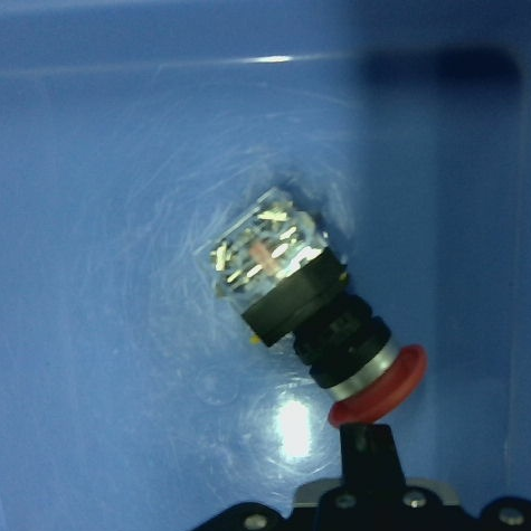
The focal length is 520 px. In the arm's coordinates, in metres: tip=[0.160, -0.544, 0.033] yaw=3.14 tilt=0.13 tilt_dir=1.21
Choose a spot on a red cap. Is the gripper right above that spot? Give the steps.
Red cap: at (387, 386)
Spot straight below the gripper: (360, 397)
Error right in the image ≈ 0.008 m
Error up in the image ≈ 0.018 m
Image right, in the arm's axes = (cos(yaw), sin(yaw)) = (cos(3.14), sin(3.14)) = (-1.000, 0.002)
Image up, in the arm's axes = (-sin(yaw), cos(yaw)) = (-0.002, -1.000)
Move = error right * image right + error up * image up = 0.008 * (-1.000, 0.002) + 0.018 * (-0.002, -1.000) = (-0.008, -0.018) m
New position = tip + move = (0.160, -0.544) + (-0.008, -0.018) = (0.152, -0.562) m
Distance to move = sqrt((-0.008)^2 + (-0.018)^2) = 0.01970 m
Lined up (within 0.02 m)? 0.01970 < 0.02, so yes
